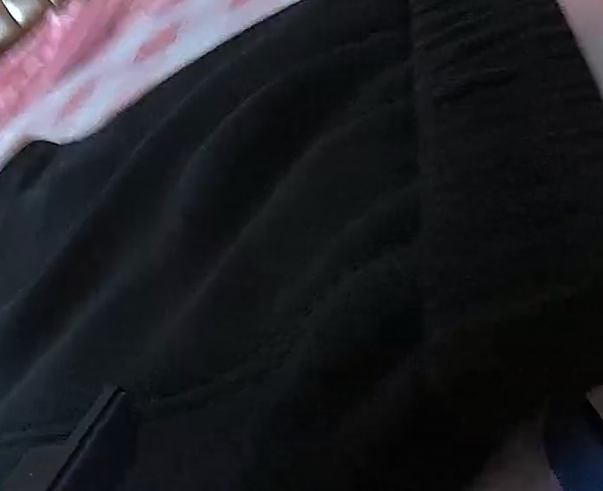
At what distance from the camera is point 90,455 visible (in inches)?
3.66

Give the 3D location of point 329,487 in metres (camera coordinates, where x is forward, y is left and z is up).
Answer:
(0.115, -0.006, -0.055)

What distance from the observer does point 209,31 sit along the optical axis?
1.308 ft

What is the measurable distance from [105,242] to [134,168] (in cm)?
3.9

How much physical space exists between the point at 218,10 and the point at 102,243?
278mm

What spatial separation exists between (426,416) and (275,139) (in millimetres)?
121

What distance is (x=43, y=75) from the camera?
1159 millimetres

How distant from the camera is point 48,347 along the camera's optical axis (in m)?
0.22

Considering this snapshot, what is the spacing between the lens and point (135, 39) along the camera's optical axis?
0.52m

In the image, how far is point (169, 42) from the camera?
17.46 inches

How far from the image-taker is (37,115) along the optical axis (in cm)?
57.7

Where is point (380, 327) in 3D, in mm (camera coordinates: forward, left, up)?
(121, -18, -19)

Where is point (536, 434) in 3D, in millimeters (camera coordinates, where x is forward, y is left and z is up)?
(109, -53, -43)

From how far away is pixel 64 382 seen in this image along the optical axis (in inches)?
7.64

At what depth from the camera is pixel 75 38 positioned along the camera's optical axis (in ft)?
4.03

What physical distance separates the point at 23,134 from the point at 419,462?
1.979 feet

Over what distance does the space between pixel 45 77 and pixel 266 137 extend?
3.876 ft

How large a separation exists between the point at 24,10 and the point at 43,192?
1.78 metres
